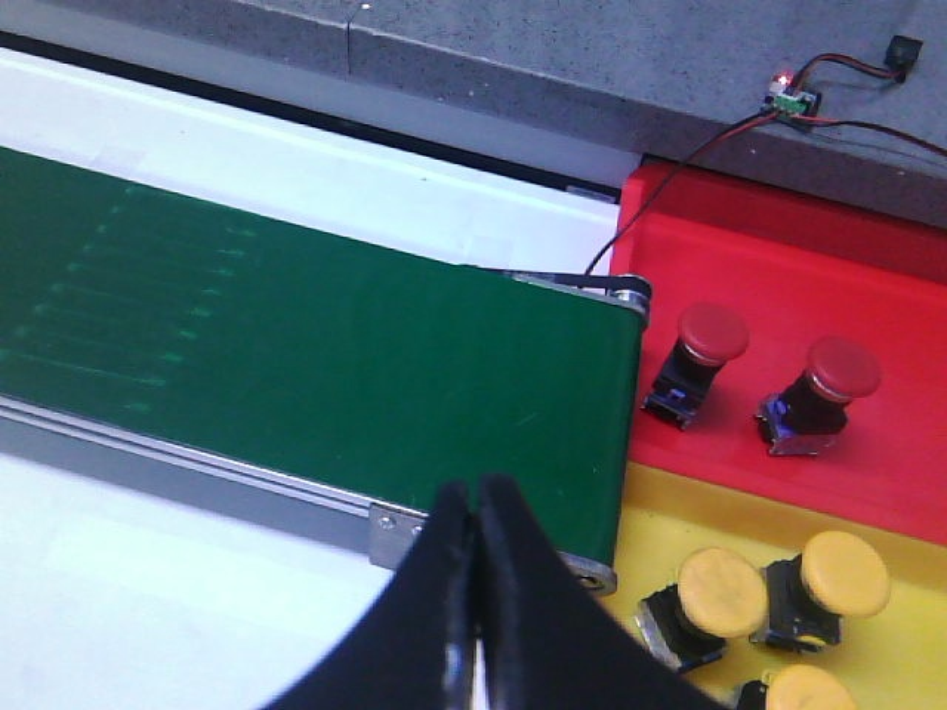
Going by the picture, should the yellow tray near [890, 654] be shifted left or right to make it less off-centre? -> left
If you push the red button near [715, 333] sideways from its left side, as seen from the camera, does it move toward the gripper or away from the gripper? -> away from the gripper
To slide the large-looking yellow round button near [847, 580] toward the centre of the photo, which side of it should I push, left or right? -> right
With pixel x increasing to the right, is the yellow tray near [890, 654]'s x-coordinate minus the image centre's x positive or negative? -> positive
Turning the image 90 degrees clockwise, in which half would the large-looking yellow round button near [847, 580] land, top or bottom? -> bottom
